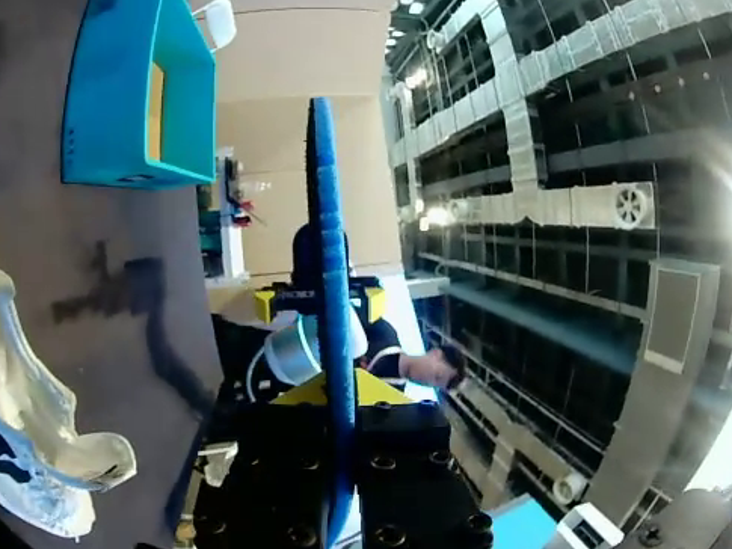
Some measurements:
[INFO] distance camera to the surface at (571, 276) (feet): 13.6
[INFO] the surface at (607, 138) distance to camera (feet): 10.0
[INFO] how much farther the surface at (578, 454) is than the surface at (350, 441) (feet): 12.0
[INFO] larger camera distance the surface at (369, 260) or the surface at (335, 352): surface at (369, 260)
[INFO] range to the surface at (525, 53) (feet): 12.0
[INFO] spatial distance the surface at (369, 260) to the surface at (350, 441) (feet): 7.9
